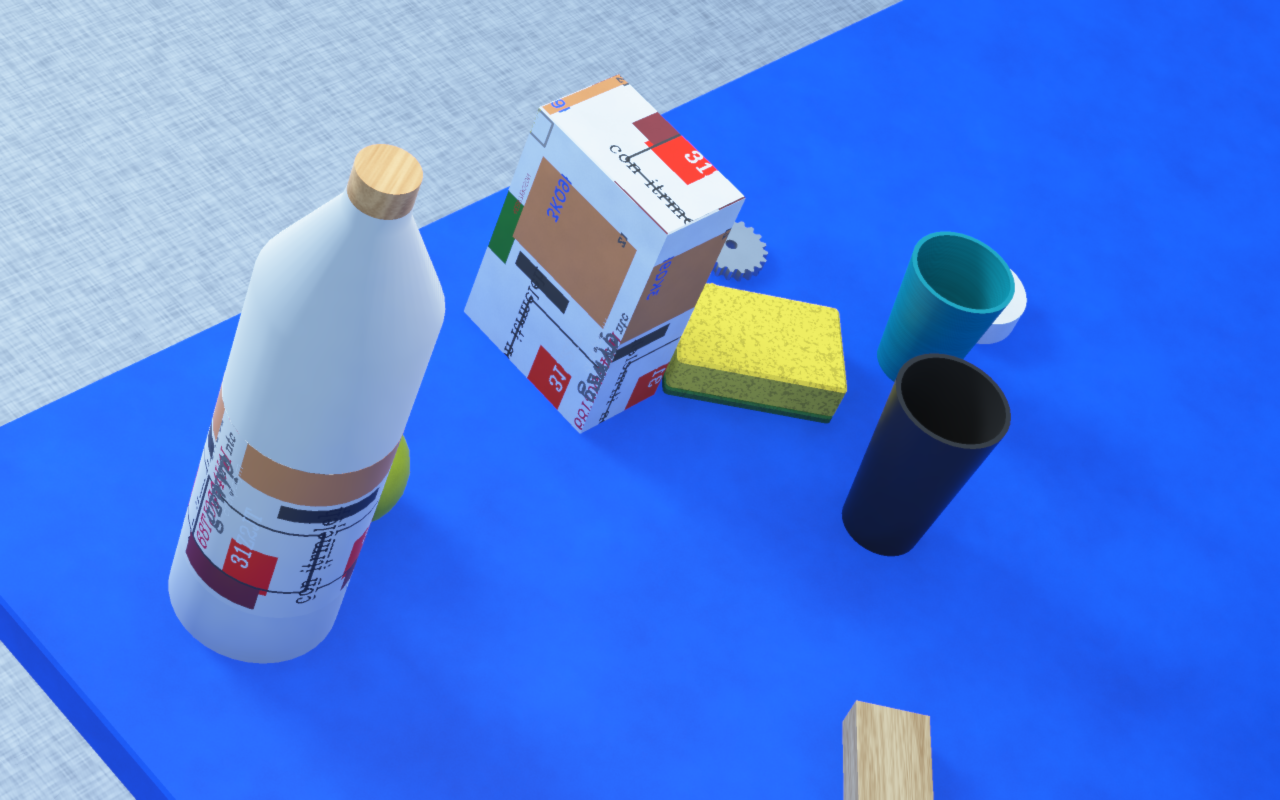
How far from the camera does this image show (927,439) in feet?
4.538

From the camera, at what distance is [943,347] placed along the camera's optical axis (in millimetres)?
1526

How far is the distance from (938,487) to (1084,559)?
0.148 metres

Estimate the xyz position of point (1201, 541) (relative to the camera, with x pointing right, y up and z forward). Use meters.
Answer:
(0.340, -0.086, 1.553)

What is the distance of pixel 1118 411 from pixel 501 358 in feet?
1.316

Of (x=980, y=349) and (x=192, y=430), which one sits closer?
(x=192, y=430)

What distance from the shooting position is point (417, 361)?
1.149 m

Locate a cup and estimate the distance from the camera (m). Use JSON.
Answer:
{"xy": [945, 300], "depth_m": 1.497}

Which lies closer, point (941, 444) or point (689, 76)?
point (941, 444)

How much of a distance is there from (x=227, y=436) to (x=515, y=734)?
23.3 cm

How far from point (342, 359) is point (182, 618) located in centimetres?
23.3

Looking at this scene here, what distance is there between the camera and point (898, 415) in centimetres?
139.3

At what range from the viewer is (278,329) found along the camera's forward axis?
112.7 centimetres

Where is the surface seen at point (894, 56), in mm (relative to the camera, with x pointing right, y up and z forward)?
(176, 237, 1773)

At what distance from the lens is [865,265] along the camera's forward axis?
1.624m

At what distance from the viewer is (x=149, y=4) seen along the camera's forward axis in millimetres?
2833

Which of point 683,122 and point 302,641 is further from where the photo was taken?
point 683,122

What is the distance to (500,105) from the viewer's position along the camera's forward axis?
2898 mm
